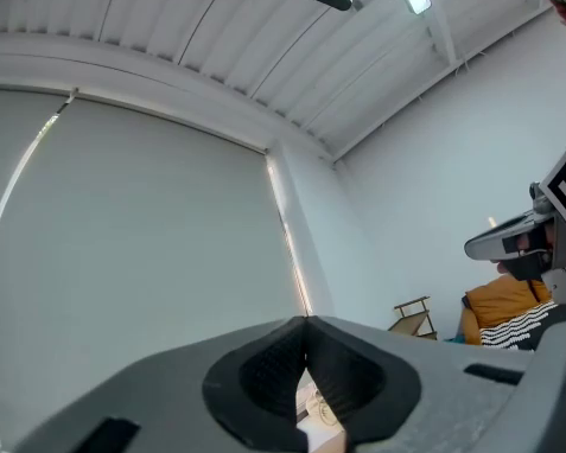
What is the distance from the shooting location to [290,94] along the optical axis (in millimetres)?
1543

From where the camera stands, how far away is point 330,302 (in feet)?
3.463

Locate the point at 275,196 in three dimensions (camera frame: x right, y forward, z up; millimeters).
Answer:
(-66, 1601, 273)

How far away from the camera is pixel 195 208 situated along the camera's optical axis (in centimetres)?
105.4

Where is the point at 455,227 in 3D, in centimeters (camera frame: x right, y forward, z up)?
(162.5, 126.4, 0.0)

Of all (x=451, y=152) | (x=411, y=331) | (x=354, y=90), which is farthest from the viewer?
(x=354, y=90)

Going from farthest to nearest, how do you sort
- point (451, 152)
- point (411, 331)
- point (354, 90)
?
point (354, 90) → point (451, 152) → point (411, 331)

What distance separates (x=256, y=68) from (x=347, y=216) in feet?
5.514

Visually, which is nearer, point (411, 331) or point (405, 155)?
point (411, 331)

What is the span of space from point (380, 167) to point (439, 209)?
0.839 m

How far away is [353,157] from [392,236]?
1.182 m

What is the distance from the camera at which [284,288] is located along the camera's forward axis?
1147 millimetres

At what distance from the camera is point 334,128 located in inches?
79.56

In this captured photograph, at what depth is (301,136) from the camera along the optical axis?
191.2 cm

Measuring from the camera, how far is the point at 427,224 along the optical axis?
146.4cm

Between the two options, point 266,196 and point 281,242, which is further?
point 266,196

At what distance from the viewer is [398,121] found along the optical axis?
175.7cm

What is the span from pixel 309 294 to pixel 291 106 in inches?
70.90

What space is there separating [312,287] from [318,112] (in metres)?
1.820

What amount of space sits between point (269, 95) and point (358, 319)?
2.078 meters

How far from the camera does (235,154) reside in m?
1.584

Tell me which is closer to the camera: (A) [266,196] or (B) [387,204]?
(A) [266,196]

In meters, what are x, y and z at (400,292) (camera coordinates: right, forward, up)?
(1.220, 1.576, -0.697)
